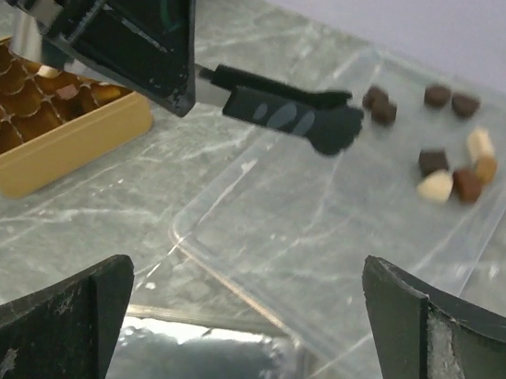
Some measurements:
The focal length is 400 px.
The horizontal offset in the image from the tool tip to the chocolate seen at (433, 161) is 0.18 meters right.
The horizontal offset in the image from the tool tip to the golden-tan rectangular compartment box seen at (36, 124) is 0.23 meters left.
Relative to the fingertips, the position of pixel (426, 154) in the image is higher.
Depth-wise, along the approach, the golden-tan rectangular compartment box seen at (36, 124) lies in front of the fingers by 0.25 meters.
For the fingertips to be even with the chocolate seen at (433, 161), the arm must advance 0.23 meters.
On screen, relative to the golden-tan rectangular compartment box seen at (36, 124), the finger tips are lower.
